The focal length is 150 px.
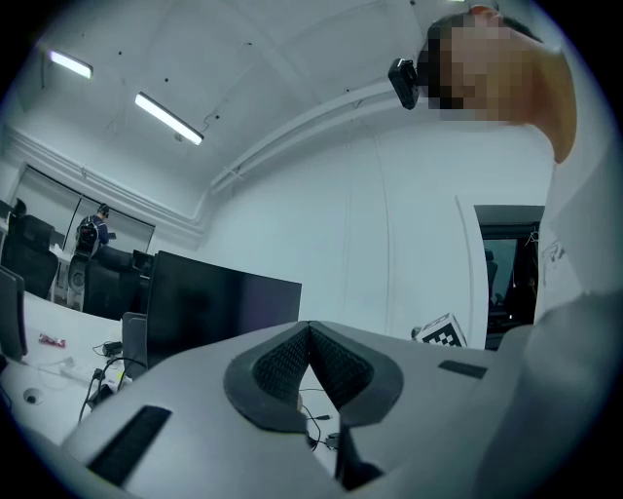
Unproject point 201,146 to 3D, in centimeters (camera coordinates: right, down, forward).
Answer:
(-200.1, -193.0, 202.2)

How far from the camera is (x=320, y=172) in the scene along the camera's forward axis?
4.949 feet

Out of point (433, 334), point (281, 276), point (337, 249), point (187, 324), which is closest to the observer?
point (433, 334)

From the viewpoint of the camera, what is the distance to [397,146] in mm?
1080

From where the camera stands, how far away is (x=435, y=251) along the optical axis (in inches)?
29.49

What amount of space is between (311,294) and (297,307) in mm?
455

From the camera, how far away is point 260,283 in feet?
1.74

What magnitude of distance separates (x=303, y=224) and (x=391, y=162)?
99.8 cm

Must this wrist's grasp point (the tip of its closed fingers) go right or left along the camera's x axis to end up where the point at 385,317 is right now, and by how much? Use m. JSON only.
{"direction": "right", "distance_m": 0.465}

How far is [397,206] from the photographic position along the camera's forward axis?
0.96 meters

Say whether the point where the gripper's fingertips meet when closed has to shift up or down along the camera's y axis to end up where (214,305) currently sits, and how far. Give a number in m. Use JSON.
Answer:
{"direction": "down", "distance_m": 0.110}

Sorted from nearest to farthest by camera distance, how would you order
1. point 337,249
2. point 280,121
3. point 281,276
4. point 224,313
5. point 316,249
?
1. point 224,313
2. point 337,249
3. point 316,249
4. point 281,276
5. point 280,121

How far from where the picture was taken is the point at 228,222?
2410 mm

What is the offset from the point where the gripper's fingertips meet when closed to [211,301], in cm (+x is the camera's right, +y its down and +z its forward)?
(-29.6, 9.6, 26.2)

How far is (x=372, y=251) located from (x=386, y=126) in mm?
1439

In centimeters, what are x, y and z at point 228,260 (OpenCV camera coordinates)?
(-121.8, 15.1, 202.7)

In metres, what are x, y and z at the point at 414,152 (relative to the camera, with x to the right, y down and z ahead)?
(0.905, -0.853, 0.979)

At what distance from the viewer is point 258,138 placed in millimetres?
2037

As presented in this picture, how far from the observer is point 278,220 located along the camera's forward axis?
163.8 cm

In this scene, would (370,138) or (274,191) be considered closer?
(370,138)

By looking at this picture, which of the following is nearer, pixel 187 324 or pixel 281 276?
pixel 187 324

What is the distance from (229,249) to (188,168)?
209.4 centimetres

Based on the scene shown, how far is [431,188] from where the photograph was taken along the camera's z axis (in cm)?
84.6

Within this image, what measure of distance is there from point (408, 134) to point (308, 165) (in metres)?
1.16

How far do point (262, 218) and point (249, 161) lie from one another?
101.5 centimetres

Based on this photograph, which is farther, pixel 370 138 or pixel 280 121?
pixel 280 121

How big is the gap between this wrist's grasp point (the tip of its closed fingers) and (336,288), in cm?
98.6
